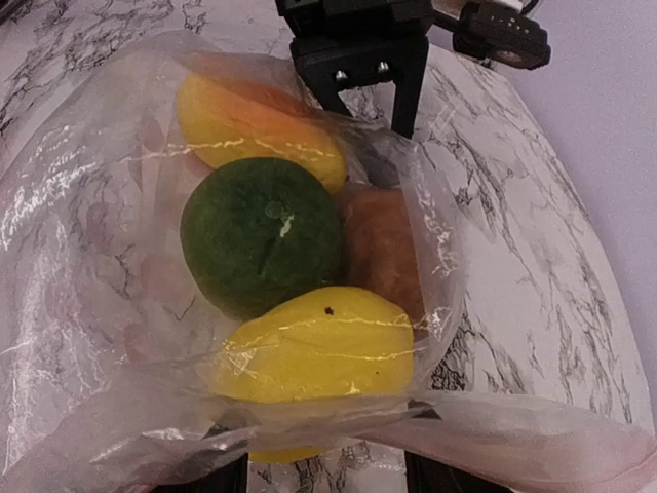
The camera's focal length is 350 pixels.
1. How far off is the zip-top bag at (93, 236) from the spot at (386, 117)?
24.8 cm
2. How far off is the spot at (476, 66) from the spot at (494, 190)?
29.3 cm
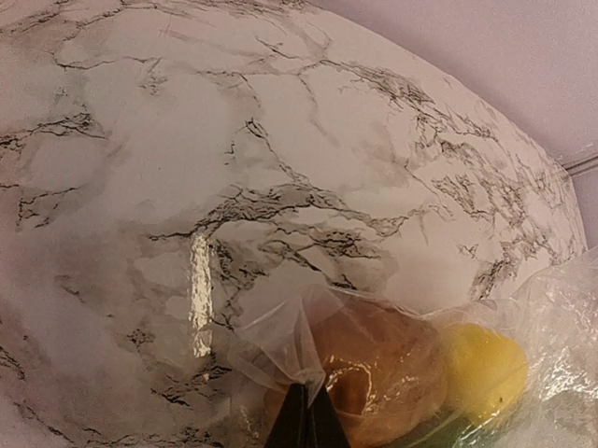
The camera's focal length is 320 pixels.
3. How far off is the spot at (79, 153) from the spot at (332, 205)?
13.4 cm
4. How far off is the spot at (338, 434) from the spot at (284, 50)?
21.4 cm
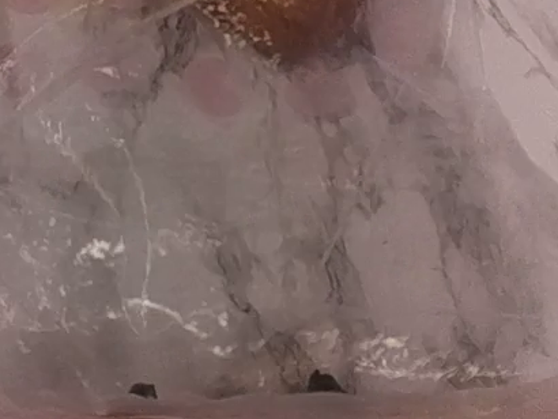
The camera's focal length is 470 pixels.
5. How far off is the spot at (505, 148) from the spot at (430, 94)?
4.6 cm
6. How far off is the spot at (355, 264) from the spot at (242, 354)?
5.0 cm
